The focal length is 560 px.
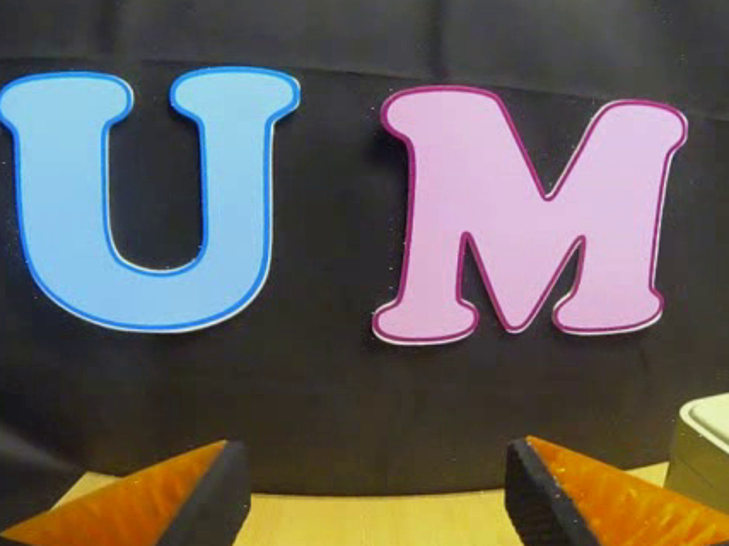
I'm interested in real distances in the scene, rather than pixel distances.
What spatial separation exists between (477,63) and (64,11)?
44.5cm

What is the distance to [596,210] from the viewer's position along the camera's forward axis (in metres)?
0.55

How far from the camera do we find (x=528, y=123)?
520mm

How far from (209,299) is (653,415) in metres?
0.56

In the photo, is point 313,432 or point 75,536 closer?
point 75,536

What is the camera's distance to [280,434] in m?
0.64

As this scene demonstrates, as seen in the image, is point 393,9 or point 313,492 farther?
point 313,492

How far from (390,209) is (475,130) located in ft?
0.41

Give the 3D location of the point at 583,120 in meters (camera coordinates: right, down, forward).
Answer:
(0.231, -0.177, 0.520)

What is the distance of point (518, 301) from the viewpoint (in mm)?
578

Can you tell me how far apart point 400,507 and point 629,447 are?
1.064 feet

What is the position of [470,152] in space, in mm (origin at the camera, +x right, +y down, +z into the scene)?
(108, -136, 531)

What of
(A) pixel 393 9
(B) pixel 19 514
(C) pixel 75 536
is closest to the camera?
(C) pixel 75 536

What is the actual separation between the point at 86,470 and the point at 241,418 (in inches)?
11.11

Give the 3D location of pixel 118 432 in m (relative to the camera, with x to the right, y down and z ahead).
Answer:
(-0.307, 0.239, 0.620)

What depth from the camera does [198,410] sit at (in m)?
0.62

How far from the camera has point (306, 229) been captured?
554mm

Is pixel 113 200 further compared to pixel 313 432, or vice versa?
pixel 313 432

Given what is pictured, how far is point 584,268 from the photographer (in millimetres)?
570

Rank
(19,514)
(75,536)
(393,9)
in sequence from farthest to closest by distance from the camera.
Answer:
(19,514)
(393,9)
(75,536)

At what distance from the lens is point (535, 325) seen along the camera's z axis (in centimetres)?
60.5

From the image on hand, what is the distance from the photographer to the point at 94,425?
613 mm

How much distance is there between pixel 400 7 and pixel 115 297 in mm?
452
